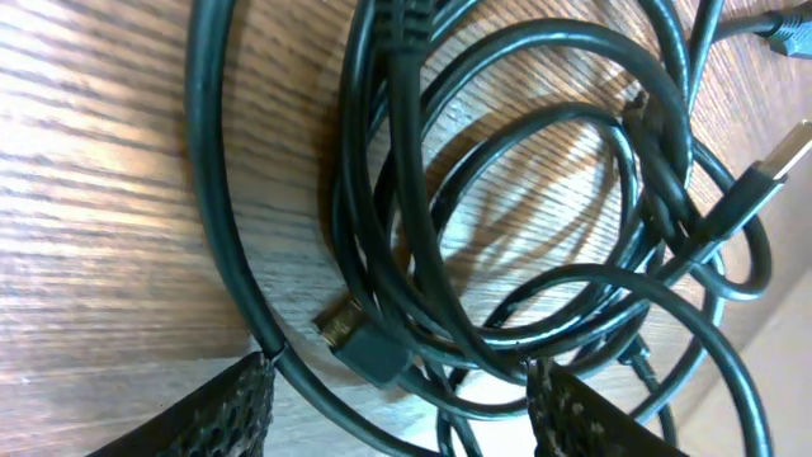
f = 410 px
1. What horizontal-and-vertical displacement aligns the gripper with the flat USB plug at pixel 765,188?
9.1 centimeters right, 3.6 centimeters up
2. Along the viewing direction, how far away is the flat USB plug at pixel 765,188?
10.2 centimeters
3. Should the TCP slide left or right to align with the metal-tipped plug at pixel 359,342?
left
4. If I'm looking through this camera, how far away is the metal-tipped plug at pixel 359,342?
10.6 centimeters
